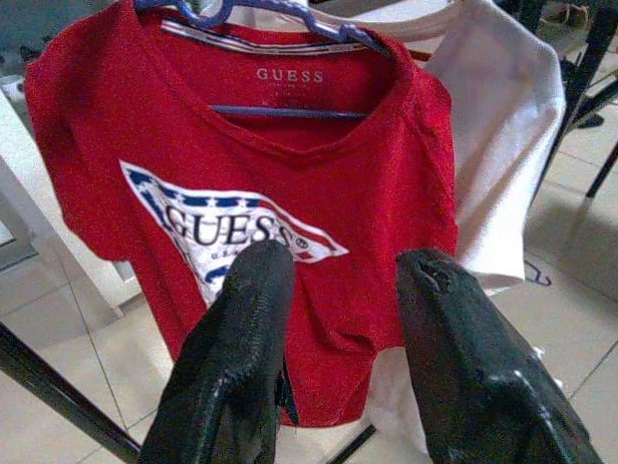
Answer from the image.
From where this photo was taken, how far away is the point at <92, 232>?
Answer:
approx. 39.4 centimetres
In this picture, how far from the camera is the point at <433, 259>?
Answer:
approx. 8.3 centimetres
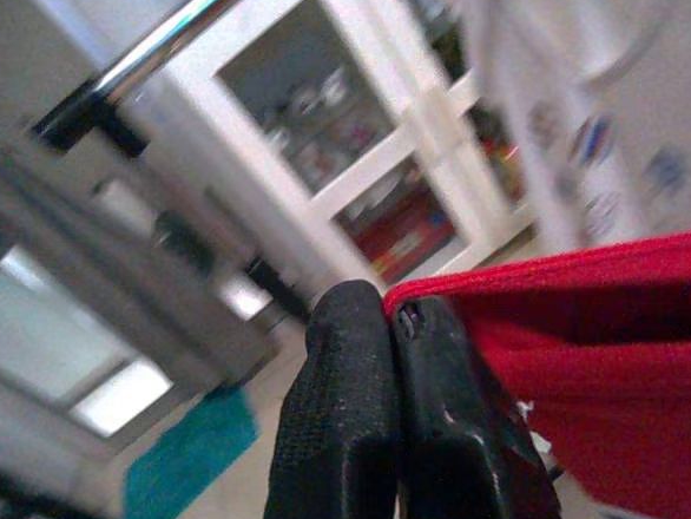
From where this photo was taken, how far away is the point at <403, 350>?
Answer:
approx. 7.2 centimetres
In this picture, how far from the camera is the point at <509, 78>?
Answer:
approx. 48.7 centimetres
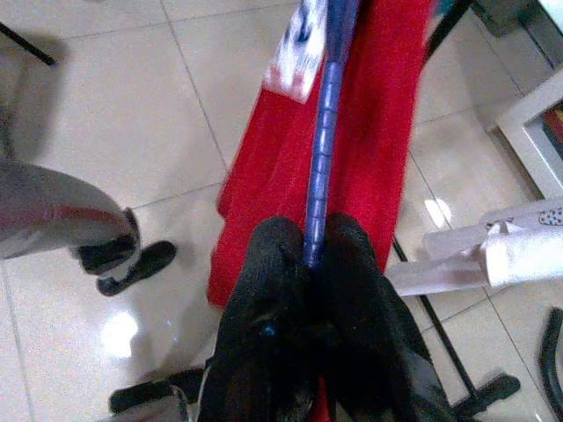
From where this photo was taken, how far away is the point at <268, 284>?
Answer:
approx. 6.5 centimetres
In this picture, how far from the camera is the point at <24, 225>?
Answer:
approx. 31.4 centimetres
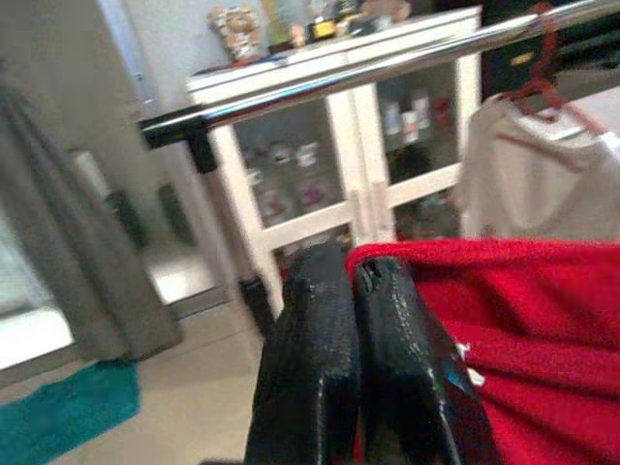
From where this photo was taken, how far away is the point at <282, 21>?
Answer:
approx. 108.1 centimetres
In this picture, how far from the camera is the point at <521, 153>?
Answer:
approx. 46.4 centimetres
